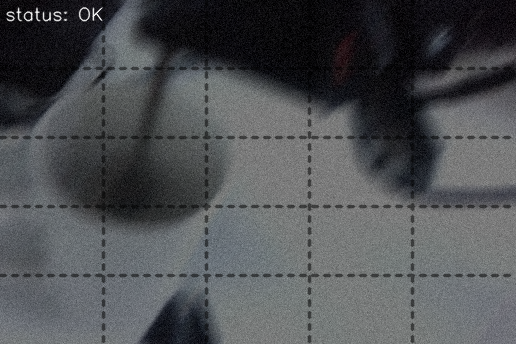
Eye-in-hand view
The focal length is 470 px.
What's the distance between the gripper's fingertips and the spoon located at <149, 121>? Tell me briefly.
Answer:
That's about 0.145 meters.
